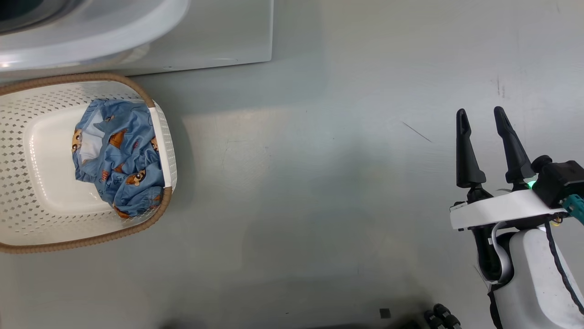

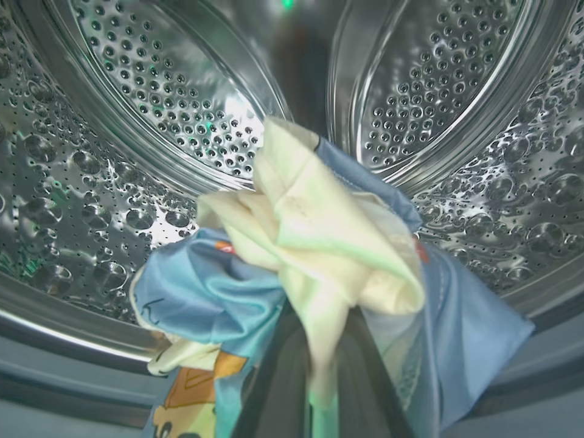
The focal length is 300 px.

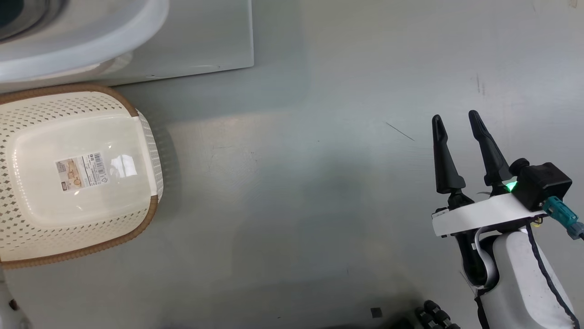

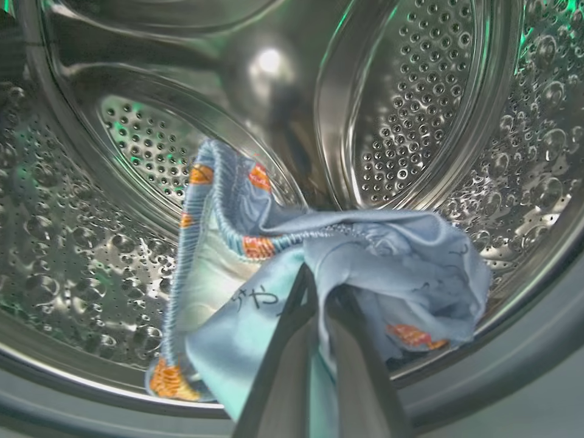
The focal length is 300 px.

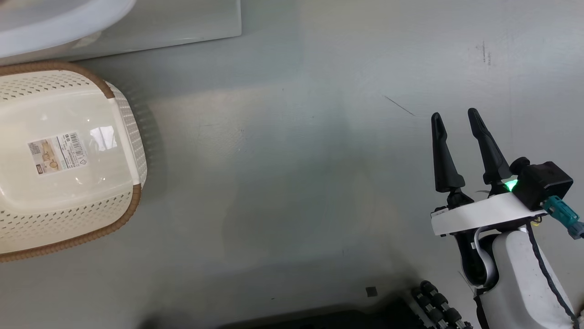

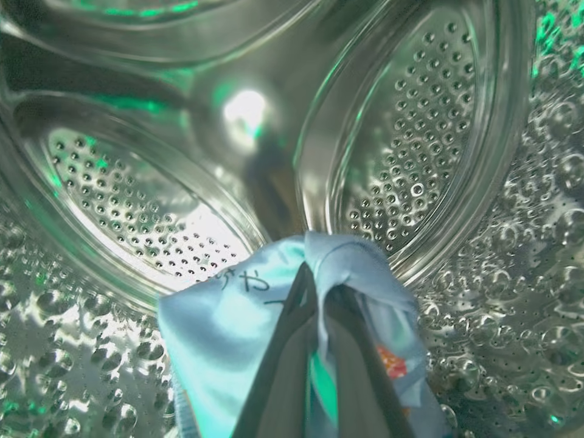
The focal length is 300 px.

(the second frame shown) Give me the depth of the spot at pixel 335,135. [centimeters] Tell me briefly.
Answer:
I'd estimate 37.3cm.
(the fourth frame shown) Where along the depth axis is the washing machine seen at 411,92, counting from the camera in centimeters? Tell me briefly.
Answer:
I'd estimate 35.2cm.
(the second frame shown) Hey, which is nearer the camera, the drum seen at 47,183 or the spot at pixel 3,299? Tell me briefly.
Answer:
The spot at pixel 3,299 is the nearer one.
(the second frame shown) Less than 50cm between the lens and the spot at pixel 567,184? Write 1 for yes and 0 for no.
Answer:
1
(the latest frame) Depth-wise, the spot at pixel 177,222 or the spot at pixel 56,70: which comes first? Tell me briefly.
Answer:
Should be the spot at pixel 56,70.
